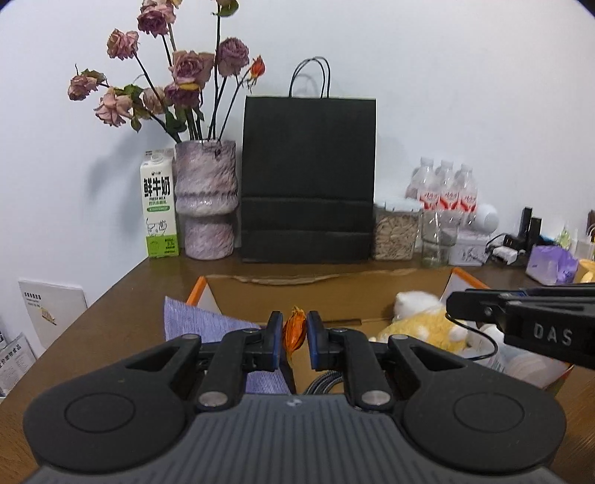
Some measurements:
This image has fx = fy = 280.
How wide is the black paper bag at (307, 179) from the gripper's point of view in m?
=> Approx. 0.256 meters
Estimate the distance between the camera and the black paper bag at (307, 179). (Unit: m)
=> Approx. 0.516 meters
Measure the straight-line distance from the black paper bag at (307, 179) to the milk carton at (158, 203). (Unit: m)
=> Approx. 0.315 meters
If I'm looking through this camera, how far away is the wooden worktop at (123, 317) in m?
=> Approx. 0.335 meters
